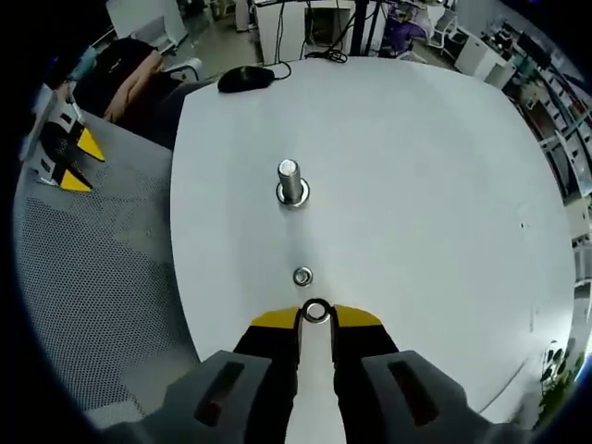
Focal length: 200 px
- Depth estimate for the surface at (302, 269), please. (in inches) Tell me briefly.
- It's about 7.6 inches away.
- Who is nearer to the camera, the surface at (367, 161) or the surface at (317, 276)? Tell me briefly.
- The surface at (317, 276).
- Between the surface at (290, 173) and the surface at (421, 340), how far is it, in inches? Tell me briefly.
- ~9.4 inches
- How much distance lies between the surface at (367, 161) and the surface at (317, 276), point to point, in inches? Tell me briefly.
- Roughly 6.2 inches.
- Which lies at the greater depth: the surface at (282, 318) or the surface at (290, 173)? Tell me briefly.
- The more distant is the surface at (290, 173).
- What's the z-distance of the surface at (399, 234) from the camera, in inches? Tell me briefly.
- Maybe 8.4 inches.
